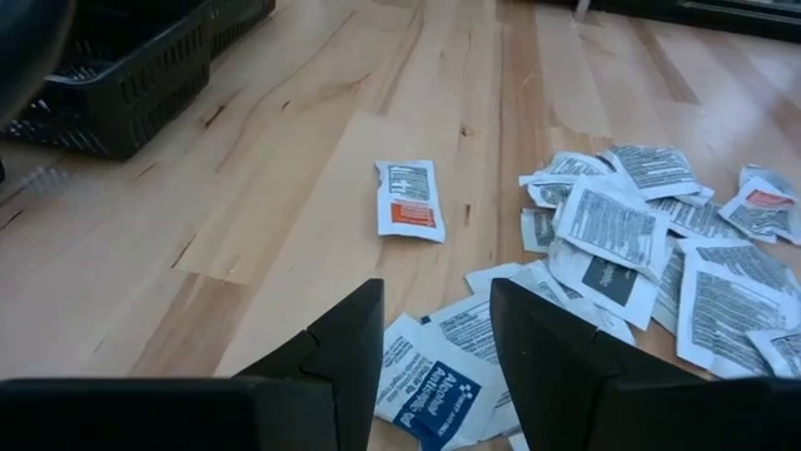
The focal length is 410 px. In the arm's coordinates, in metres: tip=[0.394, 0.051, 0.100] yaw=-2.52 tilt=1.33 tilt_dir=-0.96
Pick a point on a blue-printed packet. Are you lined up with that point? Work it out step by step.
Blue-printed packet: at (441, 386)
Going straight down, the gripper lands at: (427, 402)
Error right in the picture ~ 0.005 m
Error up in the picture ~ 0.005 m
Picture right, in the arm's axes = (cos(yaw), sin(yaw)) = (cos(-2.52), sin(-2.52)) = (-0.813, -0.582)
Picture up, in the arm's axes = (-sin(yaw), cos(yaw)) = (0.582, -0.813)
Move = error right * picture right + error up * picture up = 0.005 * (-0.813, -0.582) + 0.005 * (0.582, -0.813) = (-0.001, -0.007) m
Goal = tip + move = (0.394, 0.051) + (-0.001, -0.007) = (0.393, 0.044) m
Distance to move = sqrt((-0.001)**2 + (-0.007)**2) = 0.007 m
Lined up (within 0.02 m)? 0.007 < 0.02, so yes
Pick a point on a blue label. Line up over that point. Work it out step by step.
Blue label: at (432, 414)
Going straight down, the gripper lands at: (427, 402)
Error right in the picture ~ 0.001 m
Error up in the picture ~ -0.003 m
Picture right, in the arm's axes = (cos(yaw), sin(yaw)) = (cos(-2.52), sin(-2.52)) = (-0.813, -0.582)
Picture up, in the arm's axes = (-sin(yaw), cos(yaw)) = (0.582, -0.813)
Move = error right * picture right + error up * picture up = 0.001 * (-0.813, -0.582) + (-0.003) * (0.582, -0.813) = (-0.003, 0.002) m
Goal = tip + move = (0.394, 0.051) + (-0.003, 0.002) = (0.391, 0.053) m
Distance to move = sqrt((-0.003)**2 + 0.002**2) = 0.004 m
Lined up already (within 0.02 m)? 0.004 < 0.02, so yes
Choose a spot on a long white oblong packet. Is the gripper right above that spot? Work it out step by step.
Long white oblong packet: at (409, 212)
Going straight down, the gripper lands at: (427, 402)
Error right in the picture ~ -0.006 m
Error up in the picture ~ 0.091 m
Picture right, in the arm's axes = (cos(yaw), sin(yaw)) = (cos(-2.52), sin(-2.52)) = (-0.813, -0.582)
Picture up, in the arm's axes = (-sin(yaw), cos(yaw)) = (0.582, -0.813)
Move = error right * picture right + error up * picture up = -0.006 * (-0.813, -0.582) + 0.091 * (0.582, -0.813) = (0.058, -0.070) m
Goal = tip + move = (0.394, 0.051) + (0.058, -0.070) = (0.452, -0.019) m
Distance to move = sqrt(0.058**2 + (-0.070)**2) = 0.091 m
Lined up (within 0.02 m)? 0.091 >= 0.02, so no
